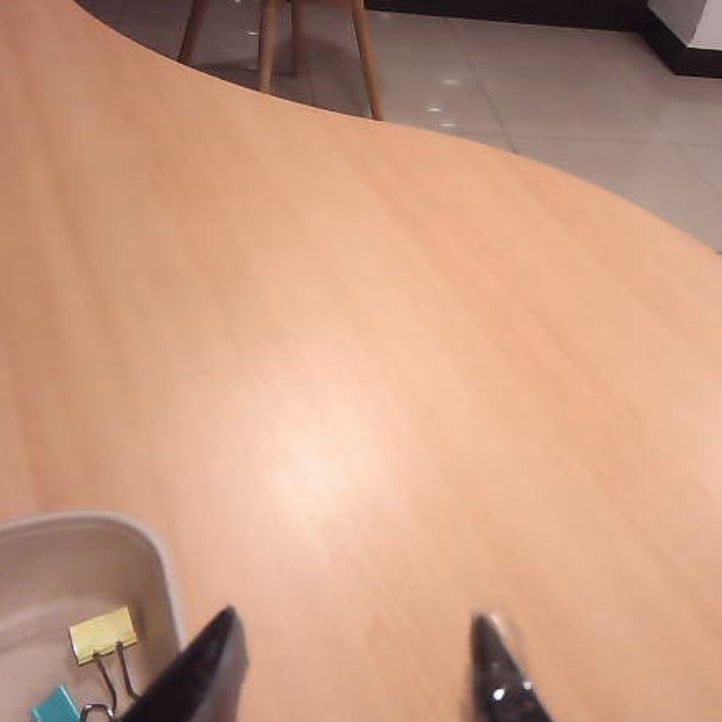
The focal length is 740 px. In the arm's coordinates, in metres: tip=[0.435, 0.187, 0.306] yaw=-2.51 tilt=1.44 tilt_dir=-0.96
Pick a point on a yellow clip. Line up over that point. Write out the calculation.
Yellow clip: at (95, 636)
Spot straight below the gripper: below the picture
Error right in the picture ≈ -0.110 m
Error up in the picture ≈ 0.121 m
Picture right, in the arm's axes = (cos(yaw), sin(yaw)) = (cos(-2.51), sin(-2.51)) = (-0.807, -0.590)
Picture up, in the arm's axes = (-sin(yaw), cos(yaw)) = (0.590, -0.807)
Move = error right · picture right + error up · picture up = -0.110 · (-0.807, -0.590) + 0.121 · (0.590, -0.807) = (0.160, -0.033) m
Goal = tip + move = (0.435, 0.187) + (0.160, -0.033) = (0.595, 0.154) m
Distance to move = √(0.160² + (-0.033)²) = 0.163 m
Already lined up (within 0.02 m)? 0.163 ≥ 0.02, so no
